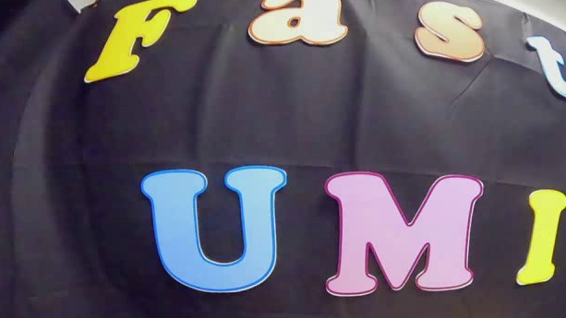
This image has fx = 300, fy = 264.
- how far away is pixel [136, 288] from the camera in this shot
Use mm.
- 648 mm
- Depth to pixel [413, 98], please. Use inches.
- 25.0 in
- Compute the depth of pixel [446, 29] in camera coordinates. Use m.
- 0.659 m
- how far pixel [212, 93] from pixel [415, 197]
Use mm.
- 543 mm
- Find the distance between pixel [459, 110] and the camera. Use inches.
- 24.3 in
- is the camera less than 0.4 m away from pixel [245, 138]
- no
